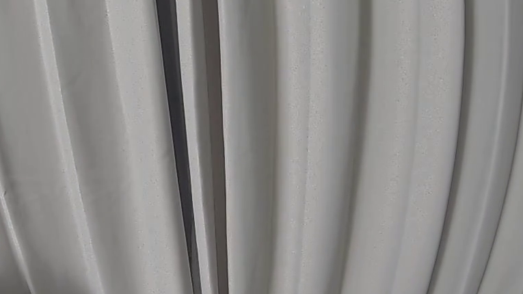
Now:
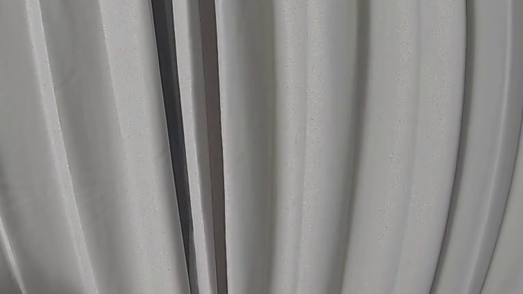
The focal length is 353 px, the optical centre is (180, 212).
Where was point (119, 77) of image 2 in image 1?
[126, 78]
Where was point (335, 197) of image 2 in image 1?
[335, 196]
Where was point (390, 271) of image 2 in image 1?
[389, 269]
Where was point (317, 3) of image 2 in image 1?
[319, 6]
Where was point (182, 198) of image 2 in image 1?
[186, 196]
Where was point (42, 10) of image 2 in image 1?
[50, 12]
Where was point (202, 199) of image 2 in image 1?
[206, 197]
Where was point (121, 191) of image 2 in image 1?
[126, 189]
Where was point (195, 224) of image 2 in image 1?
[199, 222]
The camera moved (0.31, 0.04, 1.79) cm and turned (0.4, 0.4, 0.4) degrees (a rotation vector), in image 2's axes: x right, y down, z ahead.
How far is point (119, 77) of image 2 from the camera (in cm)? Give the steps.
Match in image 1: (126, 78)
Lens distortion: too large to triangulate
Depth by eye ≈ 66.0 cm
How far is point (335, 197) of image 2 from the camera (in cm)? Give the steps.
Match in image 1: (335, 196)
Lens distortion: too large to triangulate
Depth by eye ≈ 70.5 cm
